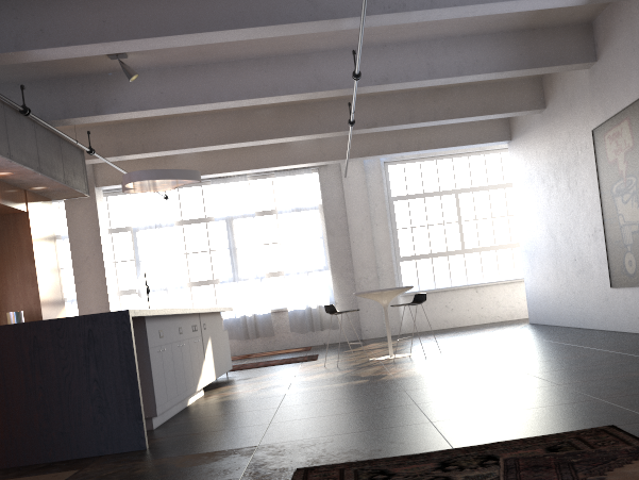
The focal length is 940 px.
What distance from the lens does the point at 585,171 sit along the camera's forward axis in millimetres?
12934

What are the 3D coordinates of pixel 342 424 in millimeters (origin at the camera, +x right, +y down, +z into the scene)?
(159, 1259, 6391)

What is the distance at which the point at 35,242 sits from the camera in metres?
12.2

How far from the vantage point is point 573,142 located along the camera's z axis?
13.4 metres

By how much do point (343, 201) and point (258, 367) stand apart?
21.9 ft

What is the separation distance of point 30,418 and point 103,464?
31.4 inches

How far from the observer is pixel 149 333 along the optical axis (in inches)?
304

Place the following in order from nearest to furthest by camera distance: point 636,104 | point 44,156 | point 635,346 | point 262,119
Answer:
point 635,346, point 636,104, point 44,156, point 262,119

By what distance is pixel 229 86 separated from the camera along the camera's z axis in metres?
11.9

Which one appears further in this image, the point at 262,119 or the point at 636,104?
the point at 262,119

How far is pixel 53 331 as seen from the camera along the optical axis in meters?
6.53

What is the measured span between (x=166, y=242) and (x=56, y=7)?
37.9 ft

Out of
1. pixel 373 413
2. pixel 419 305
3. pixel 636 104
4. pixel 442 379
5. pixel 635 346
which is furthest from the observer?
pixel 419 305

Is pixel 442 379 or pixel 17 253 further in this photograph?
pixel 17 253

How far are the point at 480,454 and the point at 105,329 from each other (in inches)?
122

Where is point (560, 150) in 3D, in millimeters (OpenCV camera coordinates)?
(3649, -1356, 14130)

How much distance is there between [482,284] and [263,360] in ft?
19.4

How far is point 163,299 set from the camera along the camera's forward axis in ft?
66.3

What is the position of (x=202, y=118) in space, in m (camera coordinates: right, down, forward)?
(-1.78, -1.84, 14.84)

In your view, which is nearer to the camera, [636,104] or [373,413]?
[373,413]

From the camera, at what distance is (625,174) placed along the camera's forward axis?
36.7 ft

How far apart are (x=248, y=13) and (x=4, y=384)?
13.9 feet

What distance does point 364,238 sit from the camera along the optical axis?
20.2m
